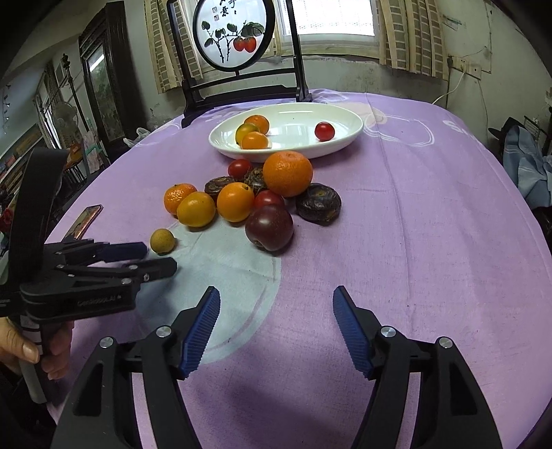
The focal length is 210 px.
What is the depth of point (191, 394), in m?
0.107
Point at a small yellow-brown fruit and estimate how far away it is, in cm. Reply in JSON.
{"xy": [162, 241], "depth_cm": 19.0}
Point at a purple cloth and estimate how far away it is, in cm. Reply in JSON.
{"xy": [414, 225], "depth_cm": 17.6}
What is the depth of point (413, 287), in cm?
13.6
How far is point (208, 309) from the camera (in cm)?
9.8
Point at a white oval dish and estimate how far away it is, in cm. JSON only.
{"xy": [345, 138], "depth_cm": 23.8}
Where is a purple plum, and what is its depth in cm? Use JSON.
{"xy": [269, 227], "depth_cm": 16.5}
